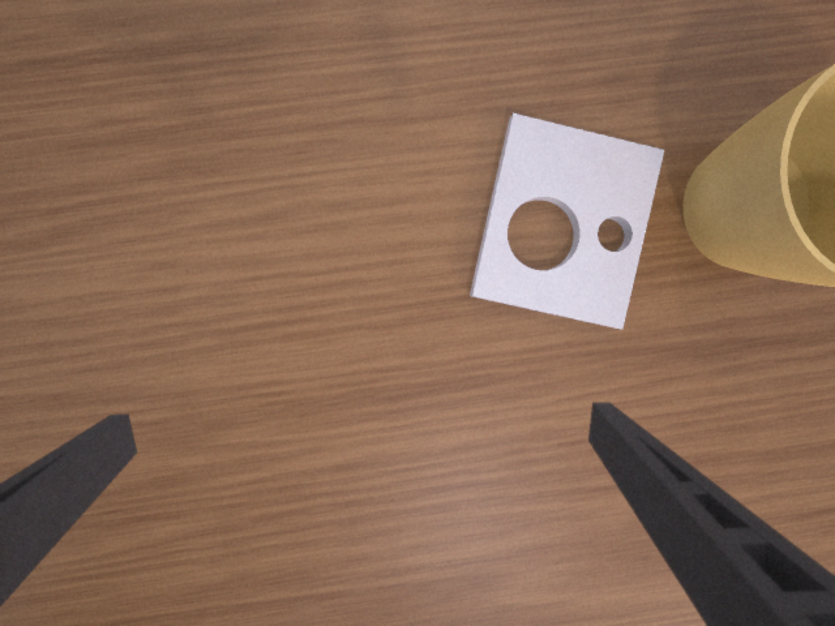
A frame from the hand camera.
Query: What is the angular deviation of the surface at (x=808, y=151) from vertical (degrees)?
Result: 13
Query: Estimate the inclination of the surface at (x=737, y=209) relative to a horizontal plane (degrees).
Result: 83
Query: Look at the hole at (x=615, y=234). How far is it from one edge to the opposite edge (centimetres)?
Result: 2.2
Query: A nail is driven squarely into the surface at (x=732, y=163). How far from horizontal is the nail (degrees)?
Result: 8
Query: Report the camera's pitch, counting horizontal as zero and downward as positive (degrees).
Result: 87
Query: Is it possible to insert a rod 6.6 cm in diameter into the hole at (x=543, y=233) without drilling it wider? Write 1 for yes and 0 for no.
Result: 0
